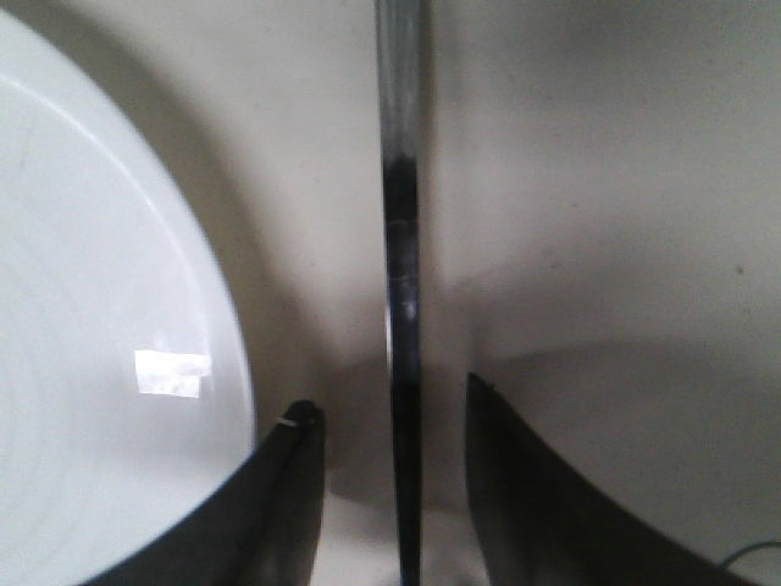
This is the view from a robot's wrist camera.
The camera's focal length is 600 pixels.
Input: Looking at the fingertips, which is closer: the plate at pixel [128, 415] or the thin metal utensil at pixel [397, 247]? Reply in plain English.
Output: Measured against the plate at pixel [128, 415] and the thin metal utensil at pixel [397, 247], the gripper tips sit closer to the thin metal utensil.
